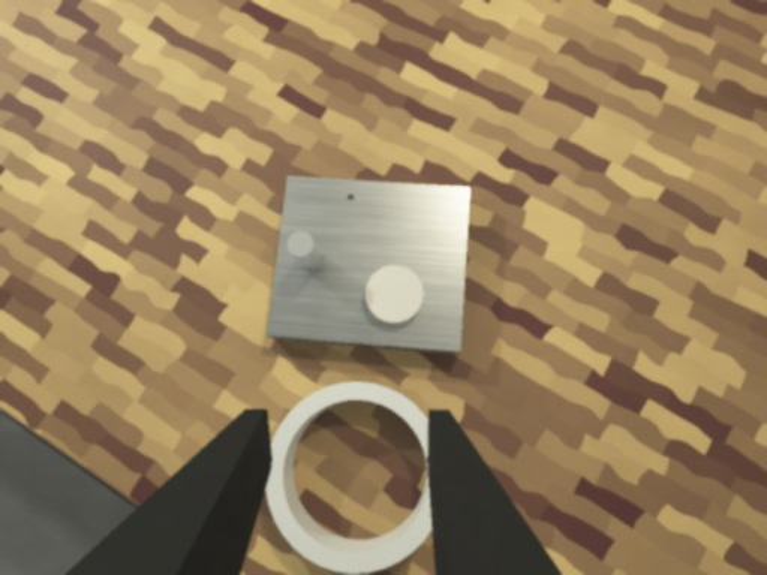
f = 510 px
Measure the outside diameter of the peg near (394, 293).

About 0.032 metres.

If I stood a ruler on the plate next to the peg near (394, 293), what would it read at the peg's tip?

About 0.008 metres.

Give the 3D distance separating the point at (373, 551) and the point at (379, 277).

About 0.142 metres.

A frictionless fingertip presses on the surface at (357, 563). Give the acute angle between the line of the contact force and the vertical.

About 0°.

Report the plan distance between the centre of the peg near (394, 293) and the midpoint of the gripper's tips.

About 0.063 metres.

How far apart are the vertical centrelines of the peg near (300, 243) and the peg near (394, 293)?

About 0.053 metres.

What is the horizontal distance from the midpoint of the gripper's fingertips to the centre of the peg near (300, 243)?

About 0.096 metres.

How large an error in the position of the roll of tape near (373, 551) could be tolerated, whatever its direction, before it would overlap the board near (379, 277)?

About 0.021 metres.

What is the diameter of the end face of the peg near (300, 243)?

About 0.014 metres.

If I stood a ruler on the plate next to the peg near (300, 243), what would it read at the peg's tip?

About 0.032 metres.

